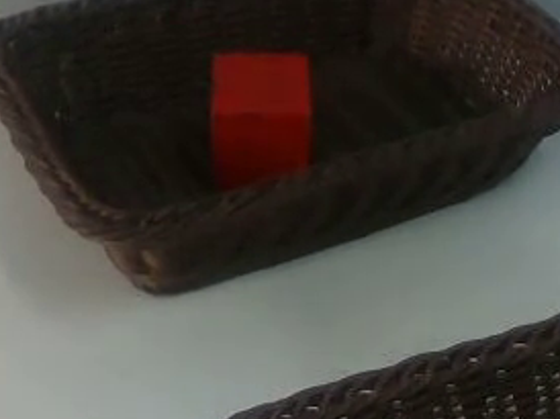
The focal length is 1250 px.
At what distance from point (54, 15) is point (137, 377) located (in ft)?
0.693

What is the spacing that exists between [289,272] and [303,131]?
0.071m

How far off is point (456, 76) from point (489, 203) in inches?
3.64

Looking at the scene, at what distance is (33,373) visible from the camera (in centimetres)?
57.3

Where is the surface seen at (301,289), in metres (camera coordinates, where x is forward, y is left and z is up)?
(0.616, -0.011, -0.039)

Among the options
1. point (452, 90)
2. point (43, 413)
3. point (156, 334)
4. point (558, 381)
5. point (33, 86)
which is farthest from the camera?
point (452, 90)

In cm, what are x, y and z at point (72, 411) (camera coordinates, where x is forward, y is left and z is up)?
(55.5, 9.2, -9.0)

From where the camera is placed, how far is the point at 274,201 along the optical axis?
56.6 centimetres

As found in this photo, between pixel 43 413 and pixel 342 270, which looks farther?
pixel 342 270

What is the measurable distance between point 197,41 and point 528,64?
18.3 cm

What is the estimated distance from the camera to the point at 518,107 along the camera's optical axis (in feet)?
2.050

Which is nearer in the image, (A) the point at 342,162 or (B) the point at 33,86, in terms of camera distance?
(A) the point at 342,162

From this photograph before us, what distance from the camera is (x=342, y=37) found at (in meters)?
0.749

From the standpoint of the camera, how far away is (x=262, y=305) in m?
0.607

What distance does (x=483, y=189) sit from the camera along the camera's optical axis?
0.671m

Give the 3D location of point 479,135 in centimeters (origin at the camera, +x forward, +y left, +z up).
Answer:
(61.1, -9.7, 3.6)

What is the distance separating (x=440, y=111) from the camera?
70.4 centimetres

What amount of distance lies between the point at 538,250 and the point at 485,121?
0.076 m

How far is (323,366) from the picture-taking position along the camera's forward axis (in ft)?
1.894

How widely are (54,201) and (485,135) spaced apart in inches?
8.24

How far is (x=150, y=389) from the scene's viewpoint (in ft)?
1.855

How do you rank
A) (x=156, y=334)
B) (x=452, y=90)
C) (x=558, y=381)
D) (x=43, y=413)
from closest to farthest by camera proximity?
(x=558, y=381), (x=43, y=413), (x=156, y=334), (x=452, y=90)

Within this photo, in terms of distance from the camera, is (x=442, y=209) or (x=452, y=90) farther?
(x=452, y=90)
